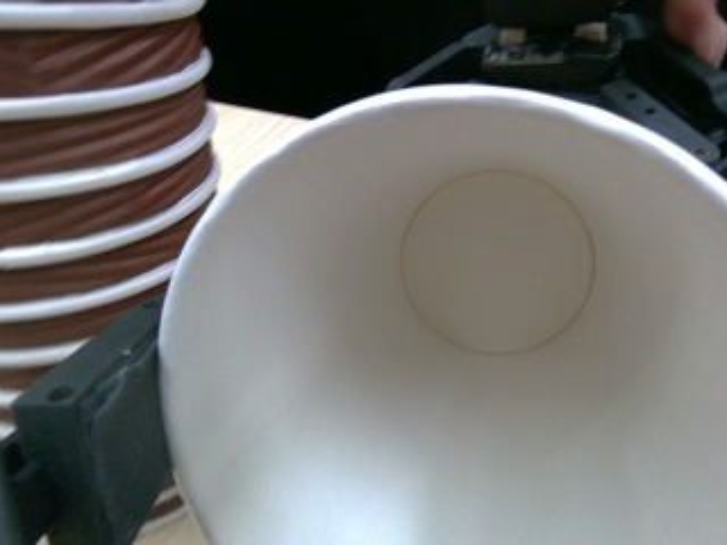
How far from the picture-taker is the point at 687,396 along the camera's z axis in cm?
7.2

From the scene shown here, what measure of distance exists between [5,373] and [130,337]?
0.079 meters

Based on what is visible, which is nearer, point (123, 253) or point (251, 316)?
point (251, 316)

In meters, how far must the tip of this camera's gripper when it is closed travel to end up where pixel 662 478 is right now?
0.056

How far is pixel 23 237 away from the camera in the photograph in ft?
0.348

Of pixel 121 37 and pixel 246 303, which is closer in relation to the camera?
pixel 246 303

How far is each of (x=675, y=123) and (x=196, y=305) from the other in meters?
0.141

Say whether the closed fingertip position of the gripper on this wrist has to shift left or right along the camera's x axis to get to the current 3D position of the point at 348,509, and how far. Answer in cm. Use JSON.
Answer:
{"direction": "left", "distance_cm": 1.8}

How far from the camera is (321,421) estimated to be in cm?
9.1

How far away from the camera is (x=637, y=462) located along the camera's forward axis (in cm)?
7.7

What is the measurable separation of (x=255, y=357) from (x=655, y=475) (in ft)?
0.217

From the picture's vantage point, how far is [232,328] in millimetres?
78

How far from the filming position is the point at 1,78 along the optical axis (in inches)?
3.59

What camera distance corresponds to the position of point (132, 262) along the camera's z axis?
12.2 cm

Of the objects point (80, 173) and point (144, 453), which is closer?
point (144, 453)

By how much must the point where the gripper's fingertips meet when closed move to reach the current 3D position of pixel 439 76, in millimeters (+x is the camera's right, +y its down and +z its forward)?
(13, -82, 73)

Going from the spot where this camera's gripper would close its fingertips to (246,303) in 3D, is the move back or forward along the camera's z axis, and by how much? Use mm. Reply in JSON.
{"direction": "back", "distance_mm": 34}

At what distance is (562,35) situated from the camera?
0.170 metres

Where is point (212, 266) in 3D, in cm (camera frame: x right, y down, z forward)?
(-2.1, -0.1, 7.0)

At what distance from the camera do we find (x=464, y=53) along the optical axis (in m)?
0.187

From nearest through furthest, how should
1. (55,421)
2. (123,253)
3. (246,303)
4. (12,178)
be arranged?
(55,421)
(246,303)
(12,178)
(123,253)

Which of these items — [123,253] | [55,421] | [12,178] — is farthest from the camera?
[123,253]

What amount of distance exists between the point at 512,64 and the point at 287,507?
0.157 metres

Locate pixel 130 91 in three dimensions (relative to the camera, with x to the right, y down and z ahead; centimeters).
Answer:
(-4.8, -3.8, 10.5)

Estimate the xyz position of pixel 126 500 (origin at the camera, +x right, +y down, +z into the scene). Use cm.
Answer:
(-3.1, 3.0, 6.5)

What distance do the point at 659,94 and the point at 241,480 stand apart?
16.6 centimetres

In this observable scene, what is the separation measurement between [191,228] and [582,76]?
0.135 meters
